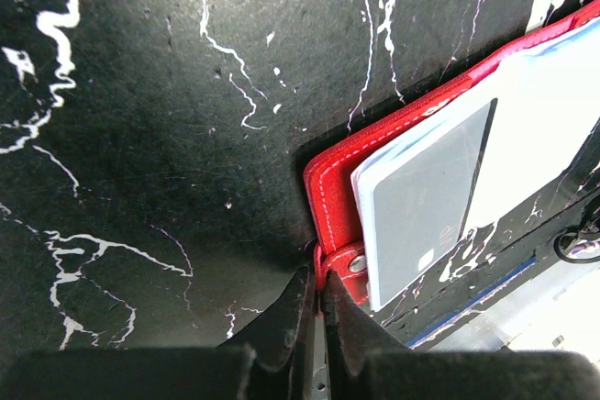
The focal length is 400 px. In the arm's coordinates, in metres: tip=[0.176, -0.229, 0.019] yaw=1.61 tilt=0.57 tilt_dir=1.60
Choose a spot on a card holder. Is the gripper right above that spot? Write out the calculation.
Card holder: at (329, 169)
Going straight down, the gripper lands at: (312, 264)
Error right in the image ≈ 0.003 m
Error up in the image ≈ 0.051 m
Image right, in the arm's axes = (cos(yaw), sin(yaw)) = (cos(1.61), sin(1.61)) = (-0.039, 0.999)
Image up, in the arm's axes = (-sin(yaw), cos(yaw)) = (-0.999, -0.039)
Move = error right * image right + error up * image up = 0.003 * (-0.039, 0.999) + 0.051 * (-0.999, -0.039) = (-0.051, 0.001) m
Target = tip + move = (0.176, -0.229) + (-0.051, 0.001) = (0.125, -0.228) m
Distance to move = sqrt((-0.051)^2 + 0.001^2) = 0.051 m
Lined up (within 0.02 m)? 0.051 >= 0.02, so no
